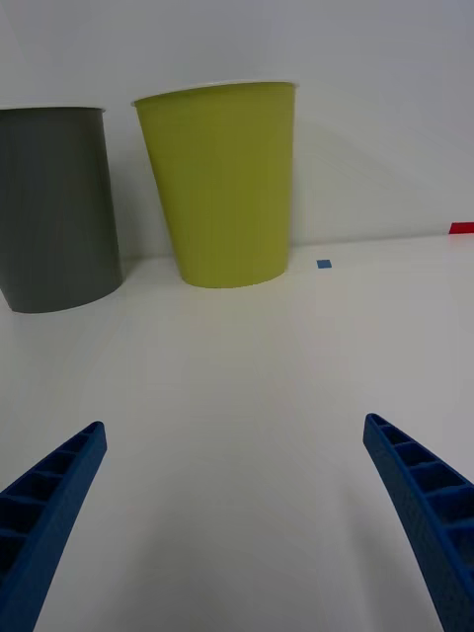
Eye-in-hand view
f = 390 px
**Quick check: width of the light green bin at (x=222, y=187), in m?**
0.168

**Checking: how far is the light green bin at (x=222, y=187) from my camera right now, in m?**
0.444

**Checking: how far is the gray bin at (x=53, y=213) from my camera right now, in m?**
0.446

